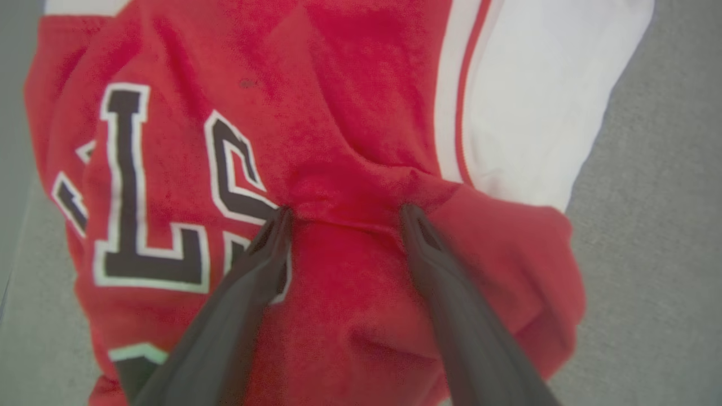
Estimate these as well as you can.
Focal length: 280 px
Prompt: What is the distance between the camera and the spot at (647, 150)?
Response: 11.8cm

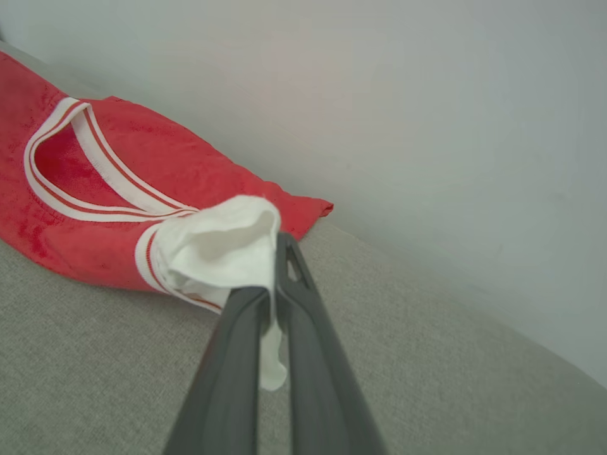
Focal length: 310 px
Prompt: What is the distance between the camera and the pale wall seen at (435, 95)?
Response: 38.5cm

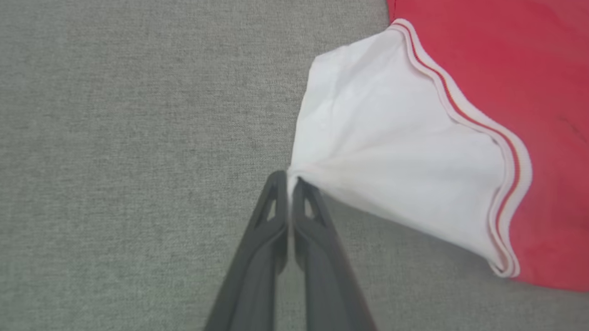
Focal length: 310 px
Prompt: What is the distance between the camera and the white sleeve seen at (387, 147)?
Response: 14.5cm

